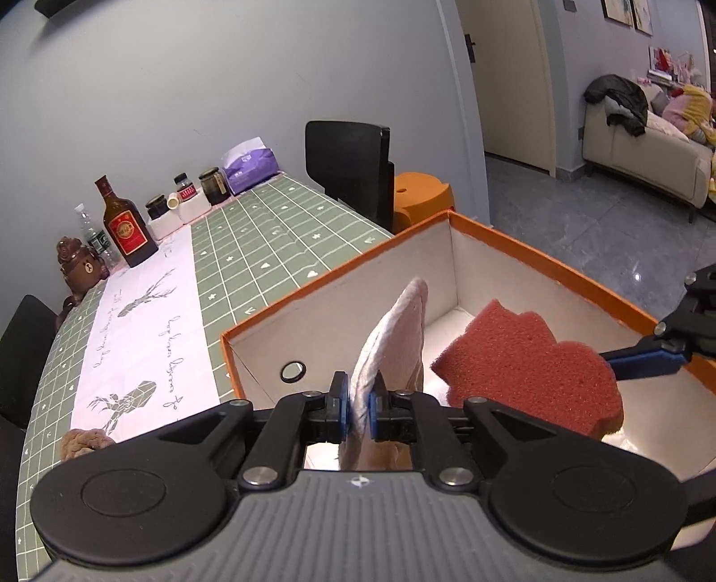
**Say the depth of the black chair located at <349, 173>. (in inches) A rough figure will do. Just the number.**
25

**Where along the depth axis is the desk located at <278, 237>, counting from the camera in inches? A rough figure will do. Just the number.**
23

**Need depth of point <581, 430> from the camera. (in inches) A rough figure will do. Just the number.**
4

**What distance is there between the red label located at <124, 224> and point <284, 250> in inches? A rough figure will do. Just the number.**
19

**So how far away from us is the purple tissue pack located at <251, 166> in this picture in inches? A rough figure will do. Just the number.**
33

**how far away is point <572, 172> from the camera in this shot
(in inches) A rough figure will do. Just the number.**
74

**How far off is the red label located at <124, 224> from whoever took this picture in inches? A rough figure will do. Just the number.**
26

**In this picture, how far from the camera is point <284, 250> in inches? A rough figure will do. Just the number.**
21

